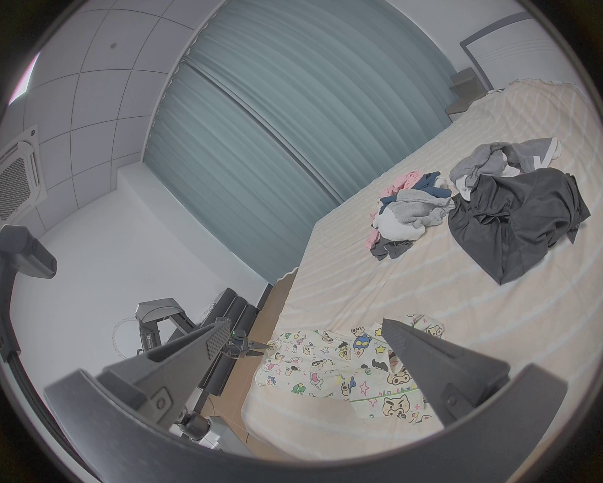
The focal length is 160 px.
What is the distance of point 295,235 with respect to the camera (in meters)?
1.952

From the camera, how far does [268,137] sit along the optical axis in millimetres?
1369

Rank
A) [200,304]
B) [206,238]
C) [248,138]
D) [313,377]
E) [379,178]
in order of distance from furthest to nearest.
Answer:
[206,238] > [200,304] > [248,138] > [379,178] > [313,377]

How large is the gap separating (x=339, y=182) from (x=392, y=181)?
0.648 meters

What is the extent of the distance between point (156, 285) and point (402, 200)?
2.290m

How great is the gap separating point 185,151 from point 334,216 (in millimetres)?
1930

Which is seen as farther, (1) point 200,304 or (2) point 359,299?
(1) point 200,304

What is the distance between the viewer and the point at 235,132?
1385mm

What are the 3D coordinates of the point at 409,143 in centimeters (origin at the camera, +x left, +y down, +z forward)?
(-95.5, -86.5, 113.8)

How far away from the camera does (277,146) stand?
55.12 inches

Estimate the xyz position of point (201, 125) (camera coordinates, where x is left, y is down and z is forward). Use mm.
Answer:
(1103, -1272, 1372)

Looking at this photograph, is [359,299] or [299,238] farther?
[299,238]

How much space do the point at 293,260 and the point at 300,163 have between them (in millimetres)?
1247

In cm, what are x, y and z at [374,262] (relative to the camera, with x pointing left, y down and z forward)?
(-26.2, 7.2, 55.2)

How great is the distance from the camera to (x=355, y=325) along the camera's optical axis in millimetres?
415

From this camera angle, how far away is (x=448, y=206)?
1.296 feet

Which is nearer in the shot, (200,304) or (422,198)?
(422,198)

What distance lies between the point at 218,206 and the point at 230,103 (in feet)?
3.963

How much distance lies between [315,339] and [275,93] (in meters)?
1.769

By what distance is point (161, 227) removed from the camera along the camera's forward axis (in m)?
1.689

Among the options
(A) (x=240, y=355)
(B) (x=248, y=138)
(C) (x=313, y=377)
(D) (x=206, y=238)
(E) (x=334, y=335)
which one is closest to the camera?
(C) (x=313, y=377)

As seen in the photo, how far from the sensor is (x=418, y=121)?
3.307 feet

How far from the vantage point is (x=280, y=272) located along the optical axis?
237.2 cm
